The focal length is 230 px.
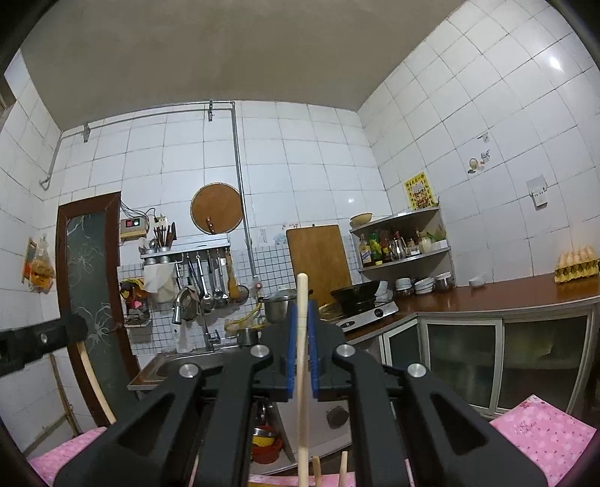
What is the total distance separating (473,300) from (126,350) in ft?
7.073

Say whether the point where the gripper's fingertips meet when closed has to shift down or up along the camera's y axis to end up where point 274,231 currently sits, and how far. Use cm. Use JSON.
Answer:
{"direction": "up", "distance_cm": 14.1}

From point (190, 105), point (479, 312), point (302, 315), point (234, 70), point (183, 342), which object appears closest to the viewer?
point (302, 315)

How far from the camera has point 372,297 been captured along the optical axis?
1307 mm

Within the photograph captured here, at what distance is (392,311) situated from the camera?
120.4 centimetres

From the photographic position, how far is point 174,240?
1348 mm

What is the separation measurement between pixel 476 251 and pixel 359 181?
1.186 meters

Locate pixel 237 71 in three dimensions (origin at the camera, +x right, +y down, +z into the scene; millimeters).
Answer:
(-506, -1390, 1401)

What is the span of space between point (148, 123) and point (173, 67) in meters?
0.529

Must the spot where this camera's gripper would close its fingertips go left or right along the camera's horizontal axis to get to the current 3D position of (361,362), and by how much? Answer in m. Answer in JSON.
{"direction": "right", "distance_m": 0.021}

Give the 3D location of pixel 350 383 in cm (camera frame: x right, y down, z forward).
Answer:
(1.8, 4.8, 7.0)

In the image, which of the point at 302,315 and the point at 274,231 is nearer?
the point at 302,315

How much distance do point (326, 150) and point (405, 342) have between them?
5.485 feet

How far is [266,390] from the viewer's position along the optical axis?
0.066 metres

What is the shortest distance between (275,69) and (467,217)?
6.148ft

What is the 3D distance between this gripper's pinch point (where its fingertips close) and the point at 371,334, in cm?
107.3

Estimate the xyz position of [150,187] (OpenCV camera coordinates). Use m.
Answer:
(-1.069, -0.417, 1.354)

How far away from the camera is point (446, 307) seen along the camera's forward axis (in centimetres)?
106.2

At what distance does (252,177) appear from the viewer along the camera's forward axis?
1642 mm

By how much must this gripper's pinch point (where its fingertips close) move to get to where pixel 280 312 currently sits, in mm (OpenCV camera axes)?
(-107, 308, 1030)

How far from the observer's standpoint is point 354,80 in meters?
1.729

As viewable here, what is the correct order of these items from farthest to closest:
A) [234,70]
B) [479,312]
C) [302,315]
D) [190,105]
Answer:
[190,105] → [234,70] → [479,312] → [302,315]

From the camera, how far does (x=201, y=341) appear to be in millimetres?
1275

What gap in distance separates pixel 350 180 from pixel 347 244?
1.958 ft

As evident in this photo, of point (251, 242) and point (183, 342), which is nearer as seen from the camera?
point (183, 342)

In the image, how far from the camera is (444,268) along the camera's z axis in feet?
5.073

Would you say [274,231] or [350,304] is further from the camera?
[274,231]
